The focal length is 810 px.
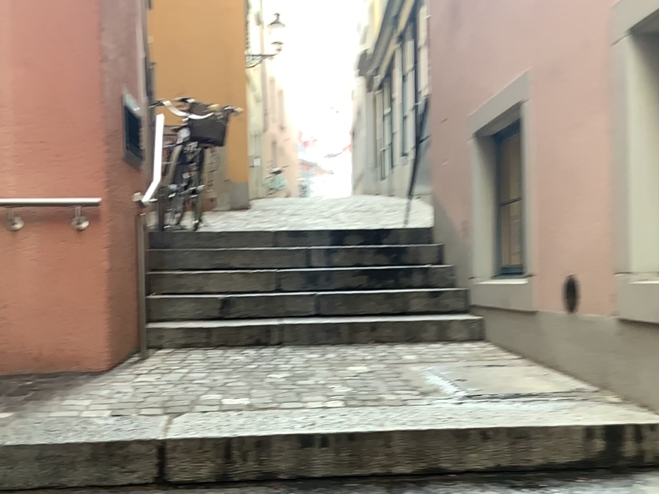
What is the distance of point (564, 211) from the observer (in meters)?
3.76

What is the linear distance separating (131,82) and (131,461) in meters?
2.64

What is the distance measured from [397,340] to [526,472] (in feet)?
7.56

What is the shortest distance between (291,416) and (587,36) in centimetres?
205

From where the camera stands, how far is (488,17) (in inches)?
190

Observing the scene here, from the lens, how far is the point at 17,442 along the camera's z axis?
251 cm

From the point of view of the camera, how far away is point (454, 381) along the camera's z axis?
3.55m

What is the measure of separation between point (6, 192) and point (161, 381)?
123 cm

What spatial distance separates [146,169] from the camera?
4.76 metres

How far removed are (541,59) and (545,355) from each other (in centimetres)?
144

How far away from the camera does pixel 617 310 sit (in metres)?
3.11

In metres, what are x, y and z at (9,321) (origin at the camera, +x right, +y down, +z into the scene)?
(-1.53, 0.36, 3.84)

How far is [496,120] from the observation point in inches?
187

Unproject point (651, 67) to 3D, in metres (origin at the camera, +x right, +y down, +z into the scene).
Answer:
(1.21, -0.67, 3.08)

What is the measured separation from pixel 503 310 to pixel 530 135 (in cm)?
106

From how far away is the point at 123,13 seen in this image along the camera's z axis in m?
4.39

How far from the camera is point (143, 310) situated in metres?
4.53

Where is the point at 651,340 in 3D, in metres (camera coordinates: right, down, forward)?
(1.17, 0.34, 2.94)
